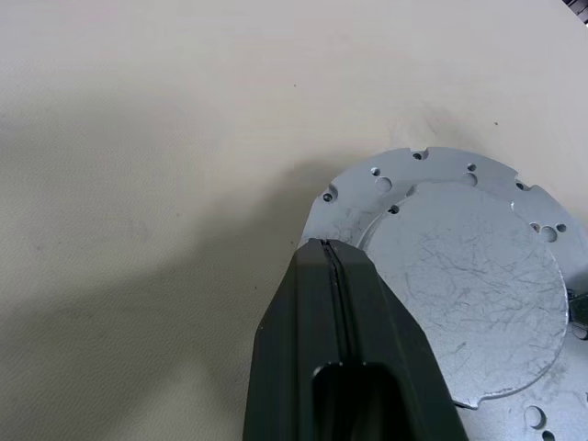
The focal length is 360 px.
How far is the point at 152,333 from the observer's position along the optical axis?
104 millimetres

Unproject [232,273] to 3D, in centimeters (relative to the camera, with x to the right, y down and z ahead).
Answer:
(-2.0, 1.7, 12.0)

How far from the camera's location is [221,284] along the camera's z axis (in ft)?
0.386

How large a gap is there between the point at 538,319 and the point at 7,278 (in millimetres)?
142

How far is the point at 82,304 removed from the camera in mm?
101

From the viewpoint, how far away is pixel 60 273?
0.336ft

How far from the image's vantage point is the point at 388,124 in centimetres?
18.9

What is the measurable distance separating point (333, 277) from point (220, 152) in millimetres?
86

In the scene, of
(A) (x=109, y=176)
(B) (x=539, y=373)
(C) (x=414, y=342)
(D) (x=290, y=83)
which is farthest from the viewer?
(D) (x=290, y=83)

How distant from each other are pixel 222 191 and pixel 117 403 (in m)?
0.074

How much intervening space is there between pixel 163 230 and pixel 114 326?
33 mm

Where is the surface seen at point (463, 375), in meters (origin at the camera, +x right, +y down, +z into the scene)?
(0.040, 0.036, 0.084)

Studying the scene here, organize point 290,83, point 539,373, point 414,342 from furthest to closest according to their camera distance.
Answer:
point 290,83 > point 539,373 > point 414,342

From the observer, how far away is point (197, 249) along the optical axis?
12.0cm

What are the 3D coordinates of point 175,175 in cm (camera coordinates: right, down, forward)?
(-4.2, -1.7, 12.9)

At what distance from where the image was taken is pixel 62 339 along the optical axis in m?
0.095

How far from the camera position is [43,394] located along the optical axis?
0.089m

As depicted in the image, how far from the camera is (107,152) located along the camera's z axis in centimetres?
12.3

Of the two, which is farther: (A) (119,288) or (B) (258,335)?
(A) (119,288)

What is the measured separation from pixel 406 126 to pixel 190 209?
129 millimetres

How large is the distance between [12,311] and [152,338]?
0.037 m

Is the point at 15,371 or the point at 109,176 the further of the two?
the point at 109,176

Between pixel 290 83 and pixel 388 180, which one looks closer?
pixel 388 180
